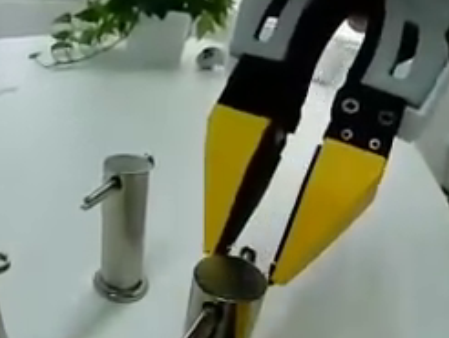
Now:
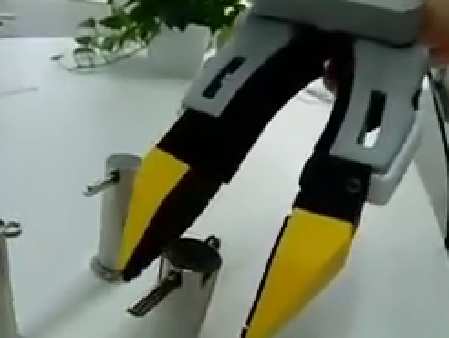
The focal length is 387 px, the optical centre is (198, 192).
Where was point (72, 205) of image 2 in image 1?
[68, 218]
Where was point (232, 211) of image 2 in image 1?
hidden
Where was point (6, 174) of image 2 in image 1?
out of view
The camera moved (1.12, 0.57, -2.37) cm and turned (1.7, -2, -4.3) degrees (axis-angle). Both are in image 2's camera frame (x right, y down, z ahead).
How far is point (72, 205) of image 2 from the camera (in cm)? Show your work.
Same point in image 1: (68, 218)
Lens distortion: too large to triangulate
Estimated depth: about 25.7 cm
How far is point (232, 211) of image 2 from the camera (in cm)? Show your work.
Same point in image 1: hidden, so can't triangulate
Estimated depth: about 30.2 cm
